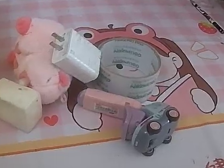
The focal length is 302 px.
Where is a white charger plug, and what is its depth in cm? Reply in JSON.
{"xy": [76, 56], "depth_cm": 31.8}
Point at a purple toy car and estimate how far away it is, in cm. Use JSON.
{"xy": [151, 127], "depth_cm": 29.3}
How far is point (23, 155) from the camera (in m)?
0.31
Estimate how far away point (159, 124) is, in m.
0.30
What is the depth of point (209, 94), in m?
0.39
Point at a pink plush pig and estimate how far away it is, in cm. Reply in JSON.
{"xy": [36, 62], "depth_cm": 32.3}
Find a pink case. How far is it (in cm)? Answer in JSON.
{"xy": [108, 105], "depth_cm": 34.0}
